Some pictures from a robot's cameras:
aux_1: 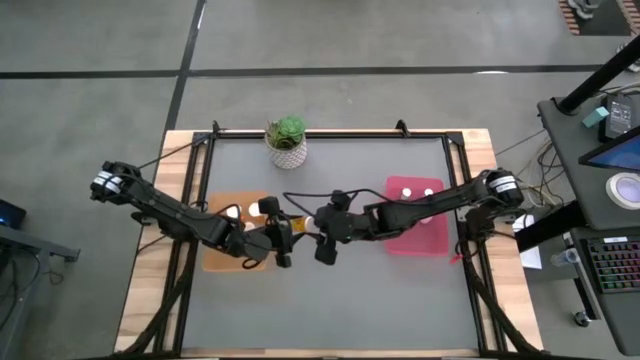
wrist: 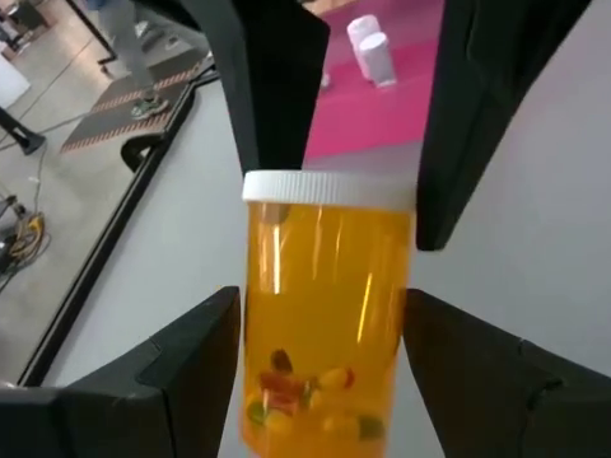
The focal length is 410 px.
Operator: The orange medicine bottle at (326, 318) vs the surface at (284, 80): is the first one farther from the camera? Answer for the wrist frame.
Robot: nope
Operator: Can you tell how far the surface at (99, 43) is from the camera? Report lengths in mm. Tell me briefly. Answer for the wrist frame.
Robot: Approximately 4605 mm.
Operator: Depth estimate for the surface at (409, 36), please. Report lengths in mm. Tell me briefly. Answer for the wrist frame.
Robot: About 467 mm from the camera.
